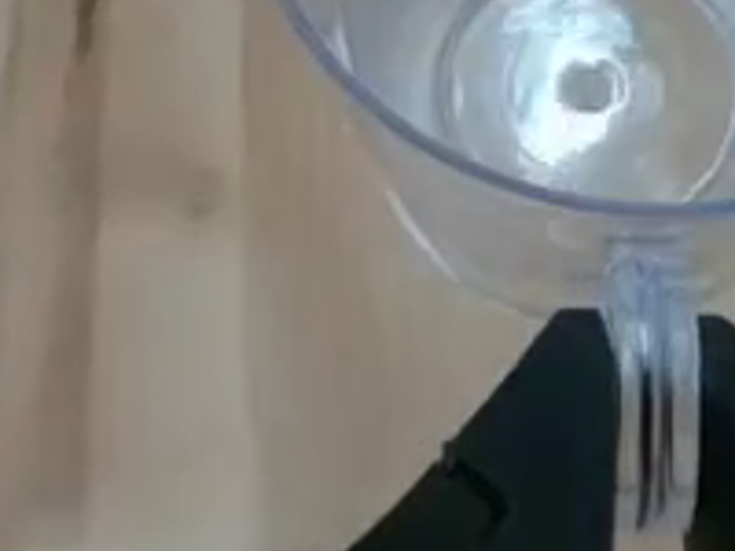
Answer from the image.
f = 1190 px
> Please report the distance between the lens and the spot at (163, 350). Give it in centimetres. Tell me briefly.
The distance from the camera to the spot at (163, 350) is 24.9 cm.
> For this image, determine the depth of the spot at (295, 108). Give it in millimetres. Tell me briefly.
The spot at (295, 108) appears at a camera distance of 286 mm.
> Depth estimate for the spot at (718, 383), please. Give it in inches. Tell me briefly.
The spot at (718, 383) lies at roughly 3.5 in from the camera.
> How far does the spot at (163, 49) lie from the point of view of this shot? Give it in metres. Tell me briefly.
From where the picture was taken, the spot at (163, 49) is about 0.304 m away.
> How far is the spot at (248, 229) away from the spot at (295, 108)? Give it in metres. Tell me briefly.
Between the spot at (248, 229) and the spot at (295, 108), the distance is 0.037 m.
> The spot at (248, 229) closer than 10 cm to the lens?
no
